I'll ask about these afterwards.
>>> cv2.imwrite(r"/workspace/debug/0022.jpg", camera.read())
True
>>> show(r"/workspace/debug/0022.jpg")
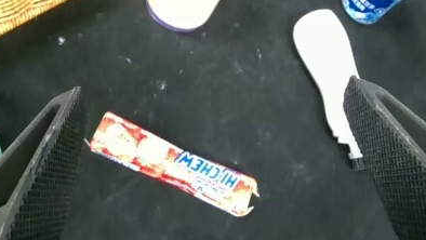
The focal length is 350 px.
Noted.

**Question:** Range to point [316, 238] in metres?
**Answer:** approximately 0.292 metres

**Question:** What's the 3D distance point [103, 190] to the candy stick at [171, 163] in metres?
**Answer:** approximately 0.053 metres

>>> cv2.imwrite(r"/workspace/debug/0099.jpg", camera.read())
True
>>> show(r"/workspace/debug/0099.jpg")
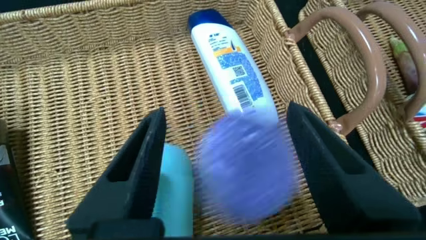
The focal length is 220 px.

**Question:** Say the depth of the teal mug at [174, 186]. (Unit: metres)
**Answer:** approximately 0.161 metres

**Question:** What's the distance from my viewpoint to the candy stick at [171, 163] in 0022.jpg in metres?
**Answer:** approximately 0.254 metres

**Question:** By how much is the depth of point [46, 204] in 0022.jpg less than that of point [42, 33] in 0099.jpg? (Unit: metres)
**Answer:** 0.161 metres

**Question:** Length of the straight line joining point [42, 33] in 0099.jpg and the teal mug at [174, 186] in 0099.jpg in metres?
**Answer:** approximately 0.235 metres

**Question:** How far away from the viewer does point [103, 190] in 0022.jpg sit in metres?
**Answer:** approximately 0.251 metres

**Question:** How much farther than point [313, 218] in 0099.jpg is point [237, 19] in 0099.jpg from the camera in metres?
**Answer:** approximately 0.068 metres

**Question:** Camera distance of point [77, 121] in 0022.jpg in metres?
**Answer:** approximately 0.102 metres

